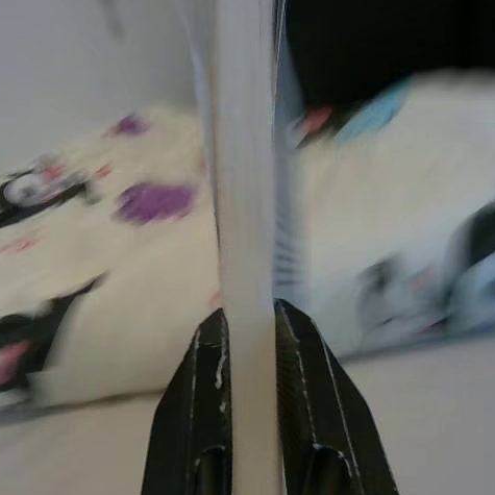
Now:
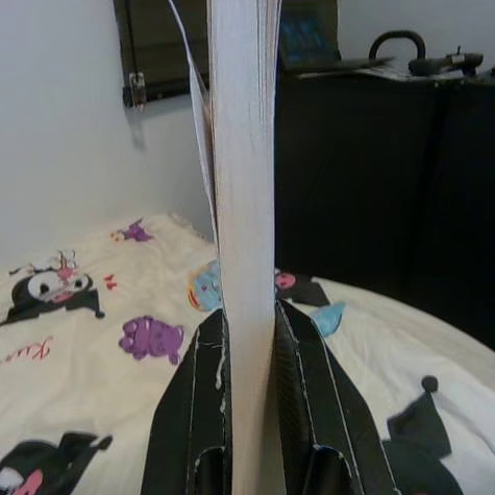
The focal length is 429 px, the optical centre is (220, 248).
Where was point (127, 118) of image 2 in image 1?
out of view
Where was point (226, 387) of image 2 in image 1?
on the gripper
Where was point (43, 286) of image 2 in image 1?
[24, 192]
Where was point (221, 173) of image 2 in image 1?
moved
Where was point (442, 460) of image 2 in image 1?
out of view
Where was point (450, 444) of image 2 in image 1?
out of view
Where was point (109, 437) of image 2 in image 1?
[100, 276]
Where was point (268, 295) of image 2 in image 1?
moved
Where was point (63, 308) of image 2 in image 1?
[49, 208]
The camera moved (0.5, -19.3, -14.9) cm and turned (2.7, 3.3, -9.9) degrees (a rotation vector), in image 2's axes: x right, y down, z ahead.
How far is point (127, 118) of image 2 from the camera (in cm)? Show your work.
Same point in image 1: out of view, so can't triangulate
Depth ≈ 94.9 cm
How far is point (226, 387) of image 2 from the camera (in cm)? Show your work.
Same point in image 1: it moves with the camera, so can't triangulate
Depth ≈ 7.8 cm
